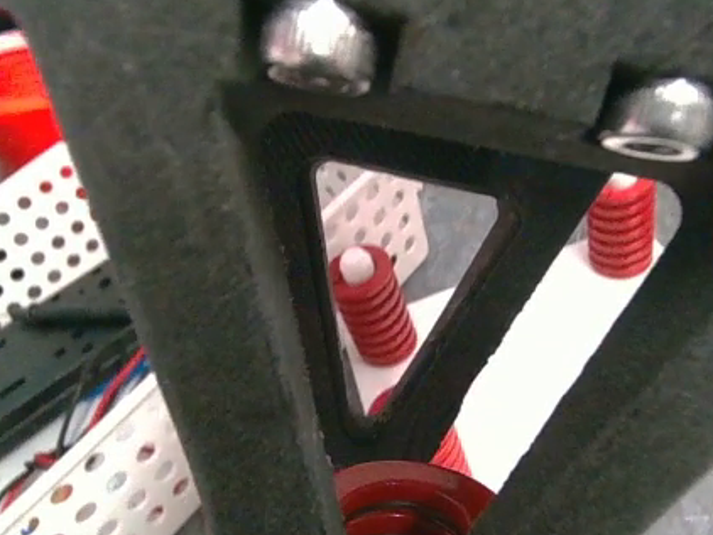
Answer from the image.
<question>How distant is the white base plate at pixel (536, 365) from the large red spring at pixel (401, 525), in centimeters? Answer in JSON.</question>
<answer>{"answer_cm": 21.3}</answer>
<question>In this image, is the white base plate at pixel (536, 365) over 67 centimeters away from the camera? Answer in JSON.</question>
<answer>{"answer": false}</answer>
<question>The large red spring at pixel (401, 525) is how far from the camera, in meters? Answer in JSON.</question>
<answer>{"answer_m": 0.090}</answer>
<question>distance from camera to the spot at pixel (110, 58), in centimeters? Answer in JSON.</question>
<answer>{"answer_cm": 4.2}</answer>
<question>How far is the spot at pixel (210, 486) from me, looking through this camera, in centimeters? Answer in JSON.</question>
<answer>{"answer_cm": 5.3}</answer>
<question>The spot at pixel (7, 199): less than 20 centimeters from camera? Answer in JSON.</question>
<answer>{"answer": false}</answer>
